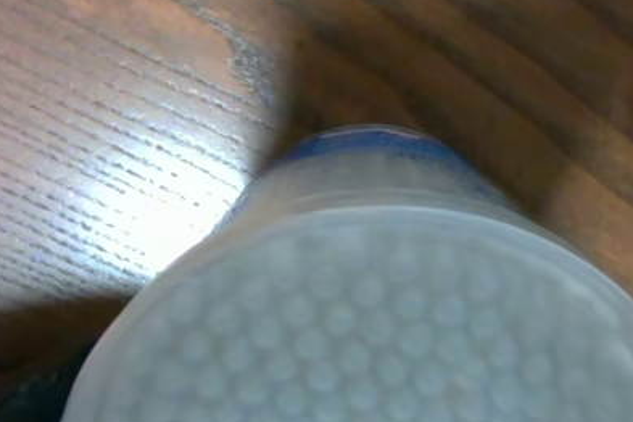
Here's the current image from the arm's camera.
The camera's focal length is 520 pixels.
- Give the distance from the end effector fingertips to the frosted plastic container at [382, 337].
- 0.036 m away.
